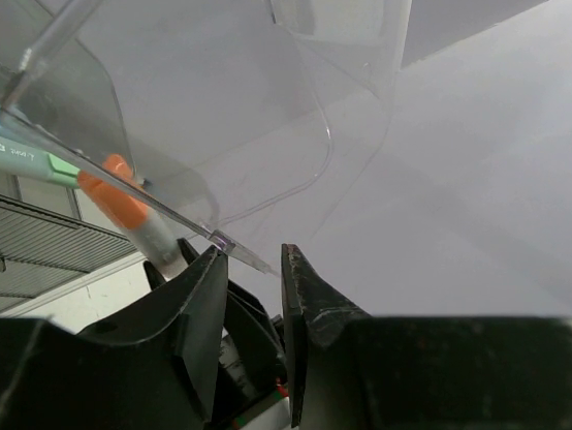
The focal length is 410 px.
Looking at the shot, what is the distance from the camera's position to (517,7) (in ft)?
2.68

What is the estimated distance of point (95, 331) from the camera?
0.229 feet

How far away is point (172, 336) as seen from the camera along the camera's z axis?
7.0cm

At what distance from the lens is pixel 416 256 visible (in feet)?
2.40

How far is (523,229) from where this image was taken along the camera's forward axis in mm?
709

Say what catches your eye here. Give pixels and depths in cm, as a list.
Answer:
- mint-green marker [7,151]: 24.0 cm

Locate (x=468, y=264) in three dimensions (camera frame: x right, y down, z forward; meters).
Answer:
(0.314, 0.084, 0.712)

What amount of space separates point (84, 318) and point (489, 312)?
2.017 ft

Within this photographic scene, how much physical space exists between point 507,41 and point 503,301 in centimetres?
50.4

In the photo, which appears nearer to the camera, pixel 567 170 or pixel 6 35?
pixel 6 35

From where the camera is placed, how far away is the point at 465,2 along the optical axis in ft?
2.62

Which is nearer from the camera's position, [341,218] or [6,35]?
[6,35]

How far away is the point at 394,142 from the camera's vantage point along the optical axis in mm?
788

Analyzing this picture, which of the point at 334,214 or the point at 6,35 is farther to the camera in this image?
the point at 334,214

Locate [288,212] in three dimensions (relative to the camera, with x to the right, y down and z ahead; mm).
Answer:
(4, -5, 792)

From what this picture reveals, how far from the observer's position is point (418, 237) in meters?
0.74

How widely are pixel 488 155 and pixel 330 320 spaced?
774mm

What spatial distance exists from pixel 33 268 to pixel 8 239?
56 millimetres
